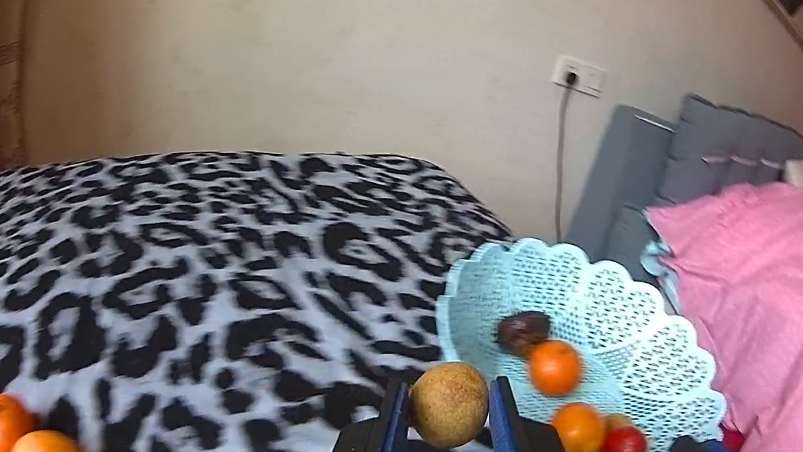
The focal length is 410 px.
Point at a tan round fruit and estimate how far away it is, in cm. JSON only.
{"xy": [451, 397], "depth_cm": 12.0}
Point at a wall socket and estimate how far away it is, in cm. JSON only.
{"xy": [591, 78], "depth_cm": 106.7}
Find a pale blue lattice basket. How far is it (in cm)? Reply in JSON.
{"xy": [646, 367], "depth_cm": 30.8}
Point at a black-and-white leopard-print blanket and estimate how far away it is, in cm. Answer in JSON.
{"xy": [199, 315], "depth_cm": 24.2}
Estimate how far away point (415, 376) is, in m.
0.264
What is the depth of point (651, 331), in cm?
31.9
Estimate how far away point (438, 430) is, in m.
0.119
